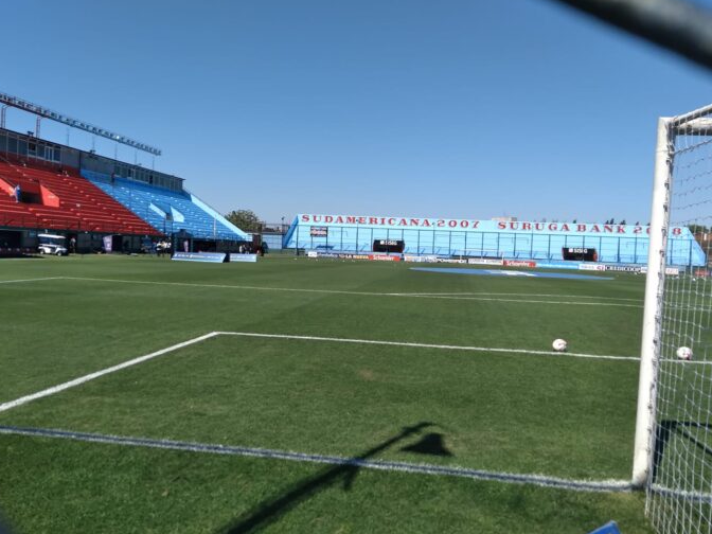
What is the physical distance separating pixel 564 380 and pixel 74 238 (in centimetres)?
4422

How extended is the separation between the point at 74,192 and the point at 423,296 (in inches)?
1666

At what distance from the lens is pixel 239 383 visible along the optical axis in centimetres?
573

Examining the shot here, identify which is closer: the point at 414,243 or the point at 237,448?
the point at 237,448

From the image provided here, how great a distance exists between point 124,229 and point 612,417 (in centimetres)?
4855

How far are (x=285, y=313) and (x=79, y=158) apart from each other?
174 ft

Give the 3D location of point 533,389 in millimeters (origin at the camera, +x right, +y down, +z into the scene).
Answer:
(1942, 1339, 5879)

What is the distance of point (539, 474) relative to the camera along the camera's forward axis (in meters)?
3.66

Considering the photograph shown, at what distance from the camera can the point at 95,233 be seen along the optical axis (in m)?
44.1

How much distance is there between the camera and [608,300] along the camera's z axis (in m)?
17.5

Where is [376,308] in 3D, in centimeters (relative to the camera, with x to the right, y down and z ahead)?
(49, 98, 1260)

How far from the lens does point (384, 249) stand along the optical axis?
68118mm

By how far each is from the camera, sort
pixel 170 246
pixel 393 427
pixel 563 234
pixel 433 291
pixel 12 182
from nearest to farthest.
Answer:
1. pixel 393 427
2. pixel 433 291
3. pixel 12 182
4. pixel 170 246
5. pixel 563 234

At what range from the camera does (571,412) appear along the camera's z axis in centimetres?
511

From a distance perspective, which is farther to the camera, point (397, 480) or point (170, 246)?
point (170, 246)

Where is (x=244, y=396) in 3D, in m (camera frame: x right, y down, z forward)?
(-1.08, 1.26, 5.22)

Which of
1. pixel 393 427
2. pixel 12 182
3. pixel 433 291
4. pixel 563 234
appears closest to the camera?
pixel 393 427

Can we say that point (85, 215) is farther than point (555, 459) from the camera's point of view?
Yes

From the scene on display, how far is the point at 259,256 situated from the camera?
49633 mm

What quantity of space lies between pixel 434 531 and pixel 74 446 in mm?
2616

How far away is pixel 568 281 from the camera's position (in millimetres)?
28842

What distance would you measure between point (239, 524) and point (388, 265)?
39817 mm

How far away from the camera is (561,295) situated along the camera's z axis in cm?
1878
